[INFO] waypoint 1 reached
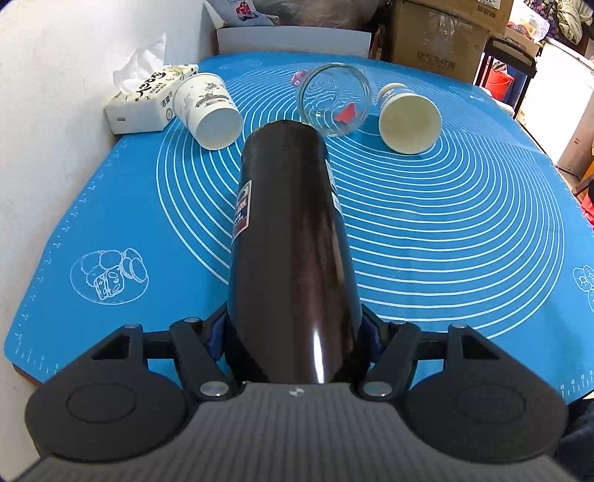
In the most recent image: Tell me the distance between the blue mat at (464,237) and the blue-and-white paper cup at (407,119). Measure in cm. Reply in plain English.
About 13.5 centimeters apart.
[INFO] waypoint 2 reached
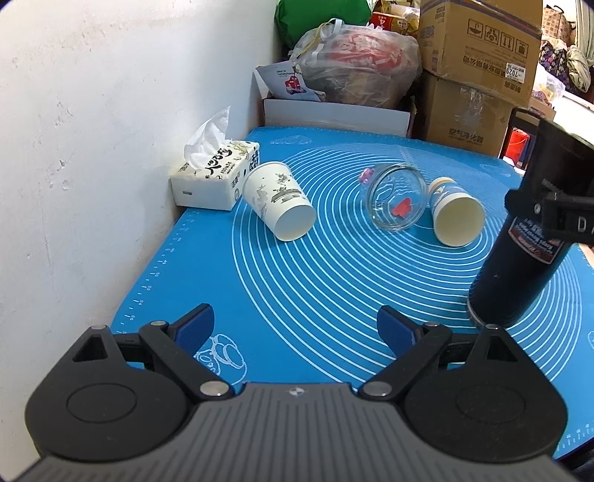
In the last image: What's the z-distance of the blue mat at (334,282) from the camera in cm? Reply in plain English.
About 27.0 centimeters.
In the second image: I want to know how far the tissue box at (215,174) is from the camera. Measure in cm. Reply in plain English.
The camera is 33.1 centimeters from the tissue box at (215,174).
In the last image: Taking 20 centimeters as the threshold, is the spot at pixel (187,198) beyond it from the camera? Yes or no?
yes
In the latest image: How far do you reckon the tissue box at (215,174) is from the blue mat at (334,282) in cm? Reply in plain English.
It comes to 19.7 centimeters.
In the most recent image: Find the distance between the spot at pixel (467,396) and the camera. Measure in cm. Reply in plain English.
Around 5.0 centimeters.
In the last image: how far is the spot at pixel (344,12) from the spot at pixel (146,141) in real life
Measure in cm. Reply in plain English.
Roughly 66.2 centimeters in a straight line.
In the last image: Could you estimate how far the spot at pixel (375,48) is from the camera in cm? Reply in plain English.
About 56.4 centimeters from the camera.
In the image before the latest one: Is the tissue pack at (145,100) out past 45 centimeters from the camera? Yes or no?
no
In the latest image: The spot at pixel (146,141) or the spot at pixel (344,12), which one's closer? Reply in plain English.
It's the spot at pixel (146,141).
